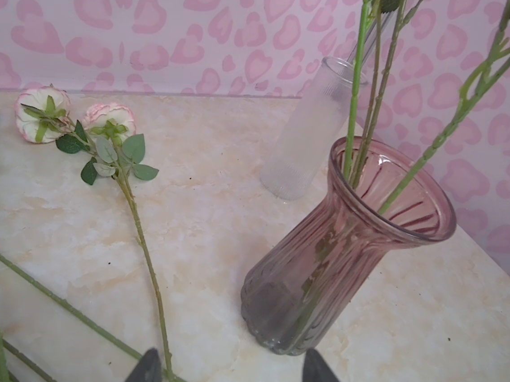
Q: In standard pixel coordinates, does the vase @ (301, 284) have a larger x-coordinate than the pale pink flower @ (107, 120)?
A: yes
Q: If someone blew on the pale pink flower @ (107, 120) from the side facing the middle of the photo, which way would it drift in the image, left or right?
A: left
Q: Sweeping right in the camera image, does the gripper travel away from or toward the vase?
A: toward
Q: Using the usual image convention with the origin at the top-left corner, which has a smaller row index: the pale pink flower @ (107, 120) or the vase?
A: the pale pink flower
